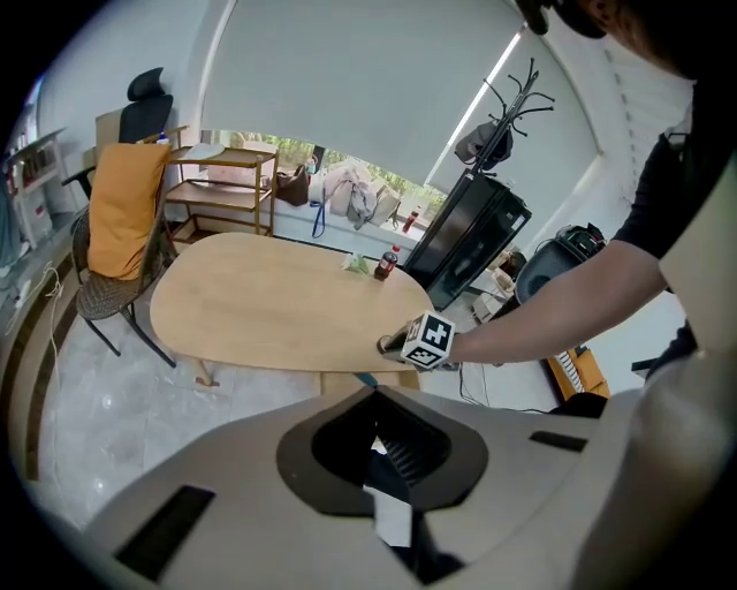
**Question:** What depth would a depth sensor at the camera report for pixel <309, 210> (inches)?
**Answer:** 42.2 inches

**Question:** ok so pixel <435, 375> and pixel <281, 406>, which one is further away from the camera in this shot
**Answer:** pixel <435, 375>

**Question:** Find the real distance, not the image one, between pixel <232, 347> and pixel <281, 406>. In inches, please.
**Answer:** 18.5 inches

**Question:** Find the distance between pixel <232, 347> and the camera. In inches, please.
**Answer:** 13.2 inches

